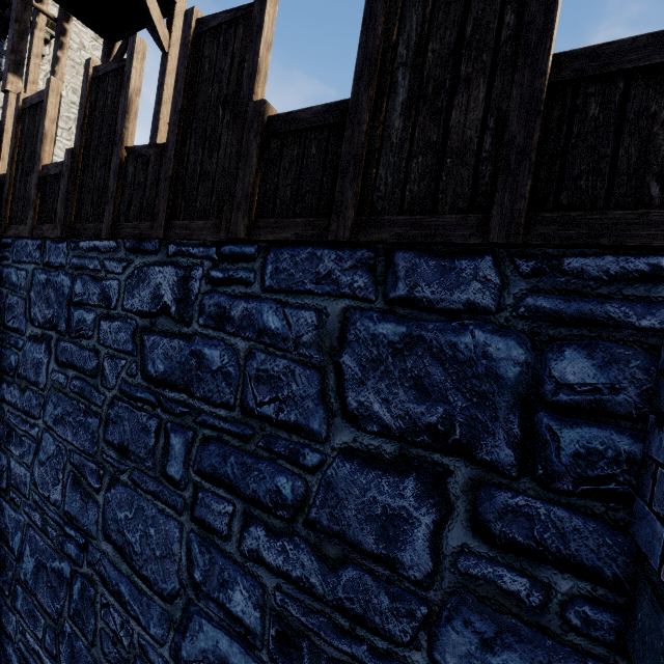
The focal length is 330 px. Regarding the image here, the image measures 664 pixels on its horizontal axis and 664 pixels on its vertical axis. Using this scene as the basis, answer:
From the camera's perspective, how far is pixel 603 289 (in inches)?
64.4

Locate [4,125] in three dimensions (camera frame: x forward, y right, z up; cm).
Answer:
(783, -772, 488)

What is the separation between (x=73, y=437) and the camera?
396 centimetres

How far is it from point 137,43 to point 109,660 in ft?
21.3

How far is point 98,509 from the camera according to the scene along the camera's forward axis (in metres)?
3.62

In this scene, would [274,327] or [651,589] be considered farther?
[274,327]

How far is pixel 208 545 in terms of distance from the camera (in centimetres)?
281

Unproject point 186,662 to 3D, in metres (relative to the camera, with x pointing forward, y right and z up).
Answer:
(2.86, -1.26, -2.85)

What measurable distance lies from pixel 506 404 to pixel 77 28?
864 inches

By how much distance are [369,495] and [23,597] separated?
536 cm

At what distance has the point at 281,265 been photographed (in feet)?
8.53

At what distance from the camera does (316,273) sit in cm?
244

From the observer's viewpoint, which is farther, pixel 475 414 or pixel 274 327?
pixel 274 327

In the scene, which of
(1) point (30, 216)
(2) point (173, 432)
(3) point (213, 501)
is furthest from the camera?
(1) point (30, 216)

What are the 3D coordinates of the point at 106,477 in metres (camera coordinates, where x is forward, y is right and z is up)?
(3.58, -2.43, -1.57)

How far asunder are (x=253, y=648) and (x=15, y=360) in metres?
5.06

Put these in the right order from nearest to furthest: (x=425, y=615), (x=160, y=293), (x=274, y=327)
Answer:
1. (x=425, y=615)
2. (x=274, y=327)
3. (x=160, y=293)

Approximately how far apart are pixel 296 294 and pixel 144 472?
2417 mm

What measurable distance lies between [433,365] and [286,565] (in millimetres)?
1824

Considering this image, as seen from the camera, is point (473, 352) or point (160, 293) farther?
point (160, 293)

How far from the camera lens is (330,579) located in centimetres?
225

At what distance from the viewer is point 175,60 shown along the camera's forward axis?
8.08 m

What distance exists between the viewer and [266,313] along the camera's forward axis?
2.65 m
